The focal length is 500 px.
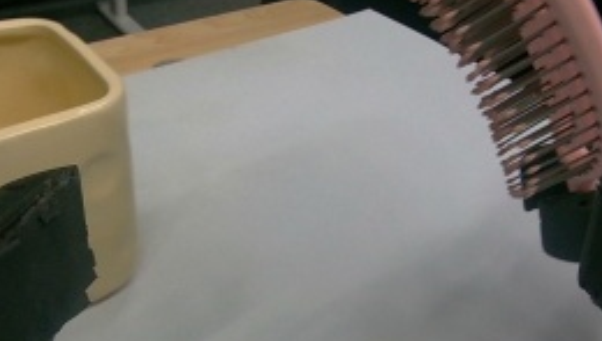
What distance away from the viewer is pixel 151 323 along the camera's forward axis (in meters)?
0.238

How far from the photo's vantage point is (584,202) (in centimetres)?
15.6

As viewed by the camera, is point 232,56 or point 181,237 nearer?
point 181,237

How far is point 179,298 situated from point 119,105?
110 millimetres

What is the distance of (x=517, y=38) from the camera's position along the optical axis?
0.409 ft

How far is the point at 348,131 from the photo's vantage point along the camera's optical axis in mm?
388

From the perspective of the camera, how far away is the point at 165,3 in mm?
1900

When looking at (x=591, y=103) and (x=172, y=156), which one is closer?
(x=591, y=103)

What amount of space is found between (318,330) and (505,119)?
15.1 centimetres

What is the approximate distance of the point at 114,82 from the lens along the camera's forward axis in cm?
19.0

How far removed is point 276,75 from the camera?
0.436 m

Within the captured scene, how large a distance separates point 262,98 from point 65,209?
33.1cm

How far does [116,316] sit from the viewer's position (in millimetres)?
238

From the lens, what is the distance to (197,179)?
12.61 inches

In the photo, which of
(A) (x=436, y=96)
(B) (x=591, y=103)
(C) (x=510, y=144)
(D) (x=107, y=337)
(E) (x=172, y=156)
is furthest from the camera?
(A) (x=436, y=96)

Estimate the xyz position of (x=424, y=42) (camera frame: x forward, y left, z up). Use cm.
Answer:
(53.4, -13.0, 13.5)

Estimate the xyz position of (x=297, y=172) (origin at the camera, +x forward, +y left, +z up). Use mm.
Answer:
(341, 3, -1)

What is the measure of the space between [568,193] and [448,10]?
0.229 feet

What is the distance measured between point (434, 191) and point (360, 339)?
13.5 cm

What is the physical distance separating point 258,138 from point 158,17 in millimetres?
1606

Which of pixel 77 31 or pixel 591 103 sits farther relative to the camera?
pixel 77 31

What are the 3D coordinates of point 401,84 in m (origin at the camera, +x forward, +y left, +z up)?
(0.456, -0.090, 0.077)

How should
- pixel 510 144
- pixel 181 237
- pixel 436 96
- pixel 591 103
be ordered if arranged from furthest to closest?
pixel 436 96
pixel 181 237
pixel 510 144
pixel 591 103
